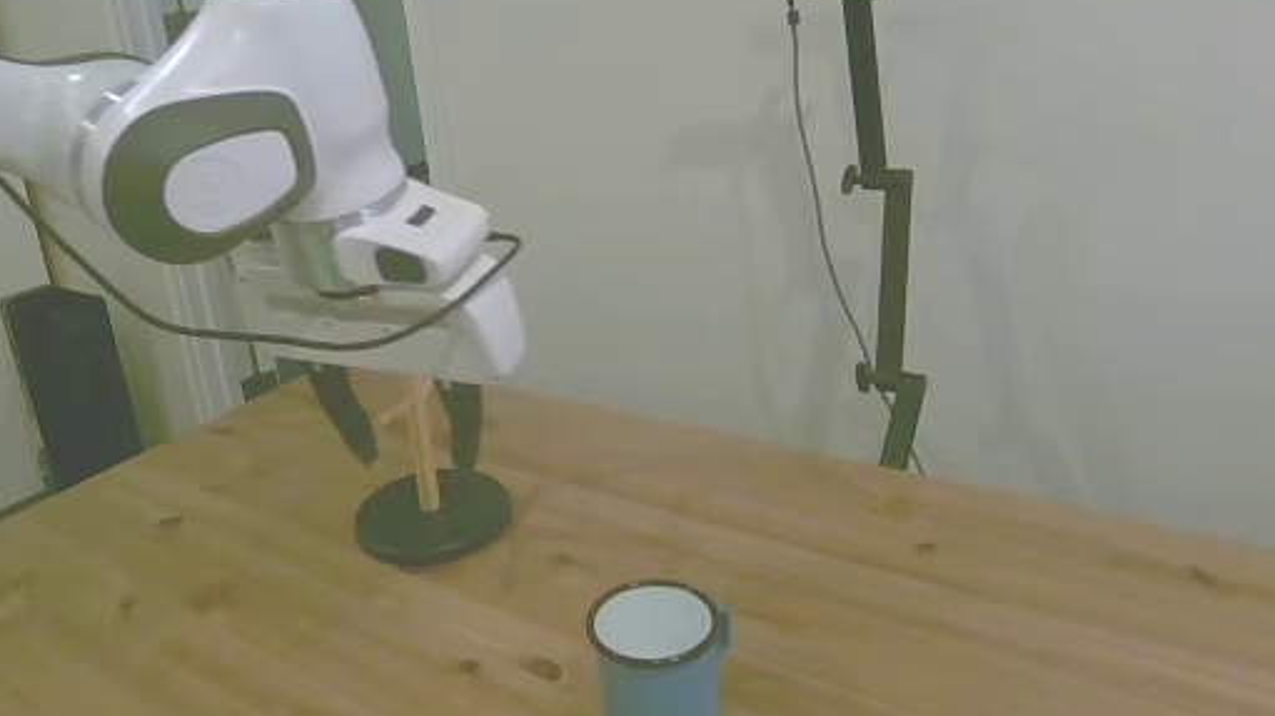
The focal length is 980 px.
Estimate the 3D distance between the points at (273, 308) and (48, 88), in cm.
19.2
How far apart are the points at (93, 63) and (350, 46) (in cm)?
15.2
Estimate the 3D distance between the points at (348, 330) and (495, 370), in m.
0.10
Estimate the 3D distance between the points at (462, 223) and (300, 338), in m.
0.15
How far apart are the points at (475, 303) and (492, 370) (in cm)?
5.1
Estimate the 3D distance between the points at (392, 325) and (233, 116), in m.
0.18
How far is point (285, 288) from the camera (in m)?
0.63
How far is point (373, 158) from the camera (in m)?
0.56
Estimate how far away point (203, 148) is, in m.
0.48
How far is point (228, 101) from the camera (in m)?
0.49
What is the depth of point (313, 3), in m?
0.51
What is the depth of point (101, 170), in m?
0.47
